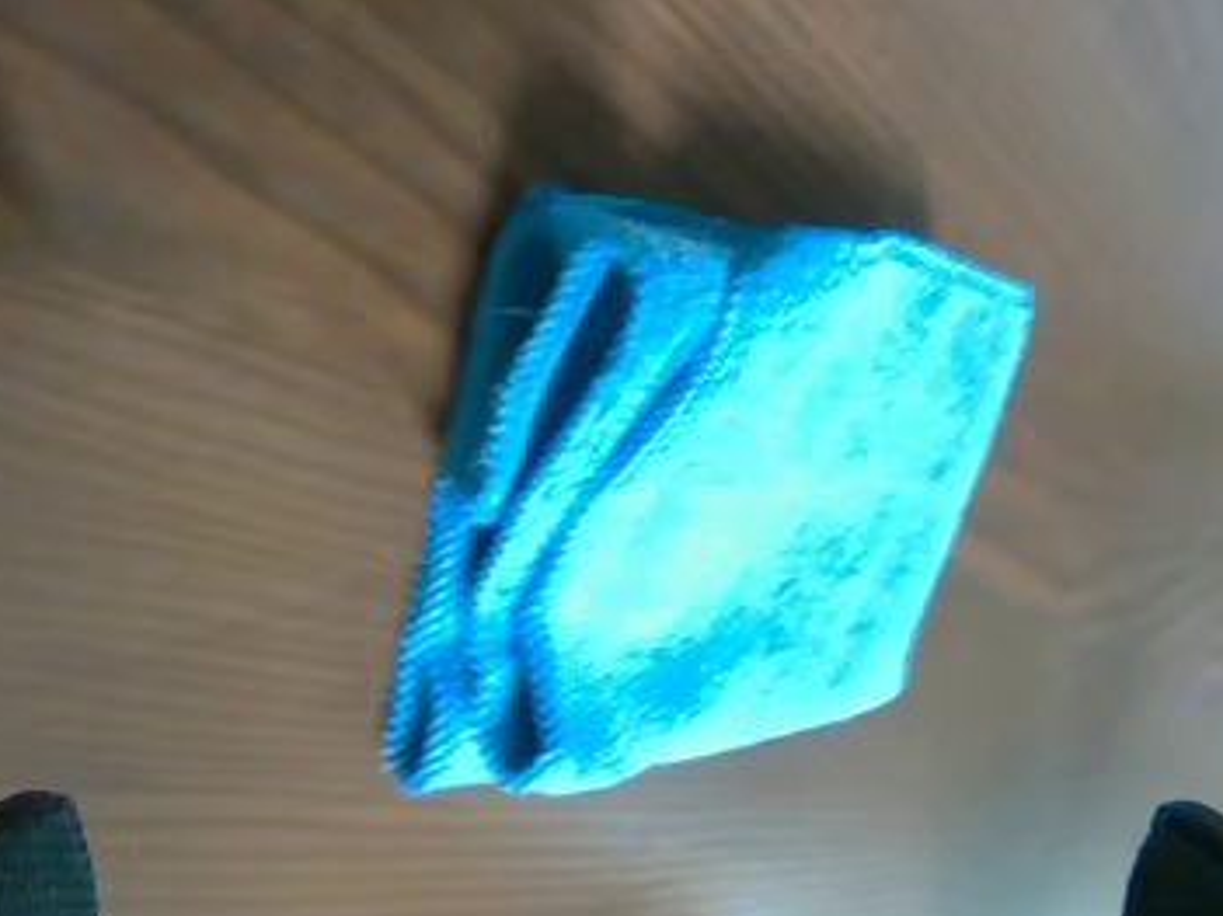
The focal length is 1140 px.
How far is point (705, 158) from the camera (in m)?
0.243
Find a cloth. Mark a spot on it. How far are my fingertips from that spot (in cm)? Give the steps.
Where the fingertips would meet: pixel (585, 855), depth: about 9.5 cm
Cloth: pixel (733, 384), depth: about 19.6 cm
Ahead = object depth - fingertip depth = 19.6 - 9.5 = 10.1 cm
Right of the fingertips: about 2.5 cm
Down from the fingertips: about -4.6 cm
Straight-line distance = sqrt(ahead^2 + right^2 + down^2) = sqrt(10.1^2 + 2.5^2 + (-4.6)^2) = 11.4 cm
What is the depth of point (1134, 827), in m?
0.617
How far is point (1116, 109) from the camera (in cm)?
38.7
